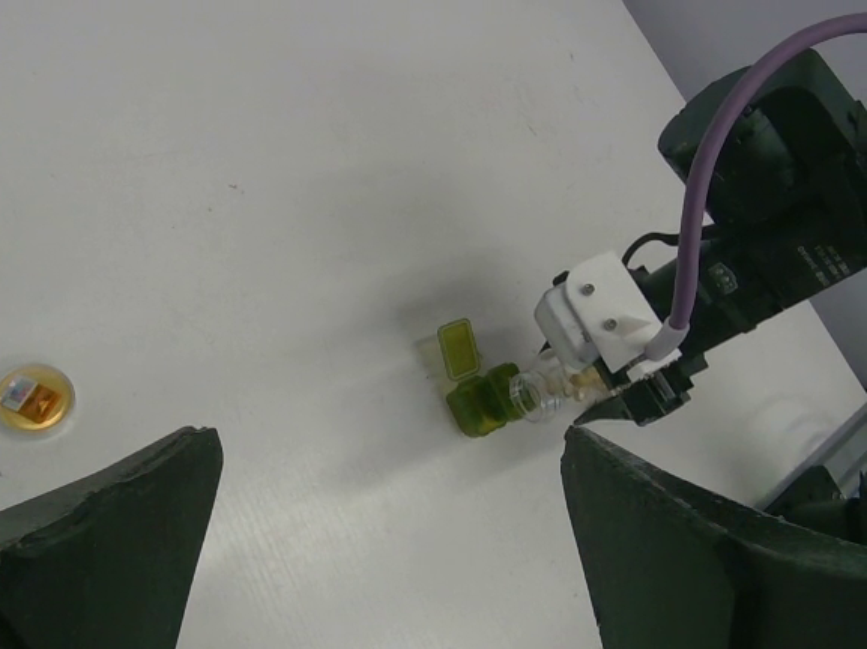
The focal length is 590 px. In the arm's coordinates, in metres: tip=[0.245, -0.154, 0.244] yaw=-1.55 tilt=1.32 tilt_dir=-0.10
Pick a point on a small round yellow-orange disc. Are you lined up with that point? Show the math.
Small round yellow-orange disc: pixel (33, 398)
Where the gripper would land if lowered straight down: (227, 543)
Gap right in the picture ≈ -0.113 m
Gap up in the picture ≈ 0.065 m
Picture right, in the arm's axes = (cos(yaw), sin(yaw)) = (cos(-1.55), sin(-1.55)) = (0.021, -1.000)
Picture up, in the arm's axes = (-sin(yaw), cos(yaw)) = (1.000, 0.021)
Move = gap right · picture right + gap up · picture up = -0.113 · (0.021, -1.000) + 0.065 · (1.000, 0.021) = (0.063, 0.114) m
New position = tip + move = (0.245, -0.154) + (0.063, 0.114) = (0.308, -0.040) m
Distance to move = √(0.063² + 0.114²) = 0.130 m
Lined up (within 0.02 m)? 0.130 ≥ 0.02, so no
